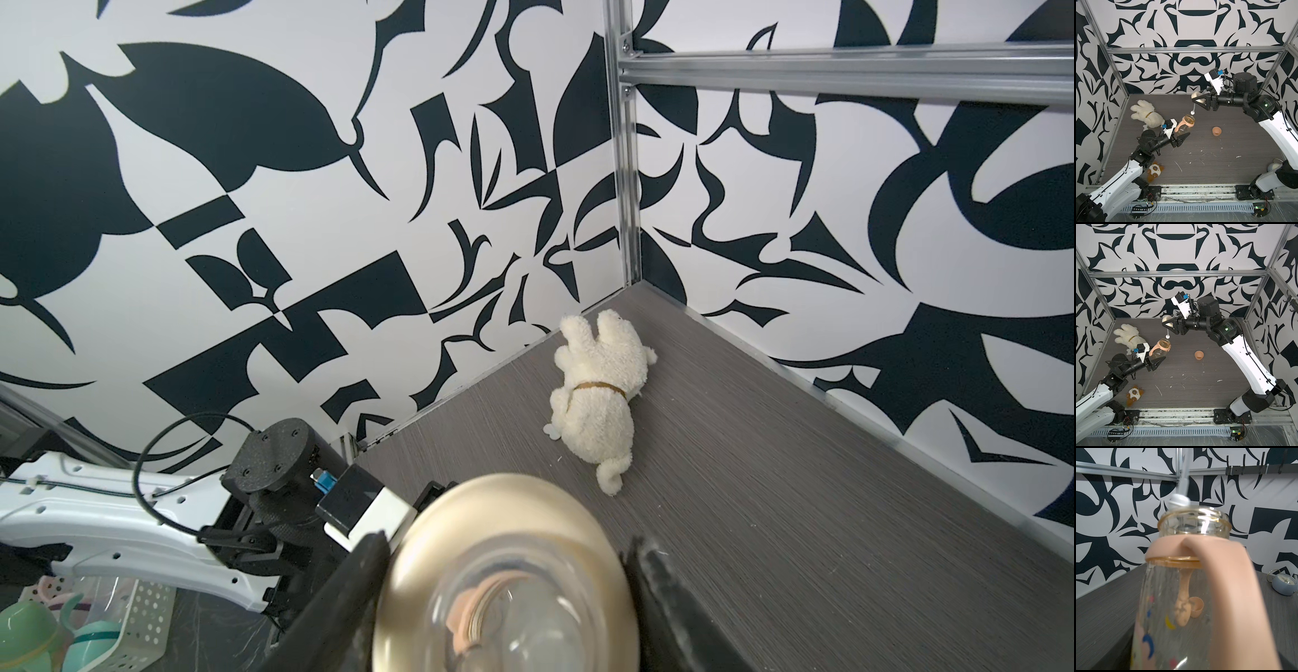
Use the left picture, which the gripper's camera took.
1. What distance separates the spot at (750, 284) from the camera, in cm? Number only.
63.3
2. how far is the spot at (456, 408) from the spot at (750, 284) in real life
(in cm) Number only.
57.7
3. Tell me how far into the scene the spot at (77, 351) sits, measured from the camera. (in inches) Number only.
20.5
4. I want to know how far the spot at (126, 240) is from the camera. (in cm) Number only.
48.8
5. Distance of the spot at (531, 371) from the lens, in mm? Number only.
776
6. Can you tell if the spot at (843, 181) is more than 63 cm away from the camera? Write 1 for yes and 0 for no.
0
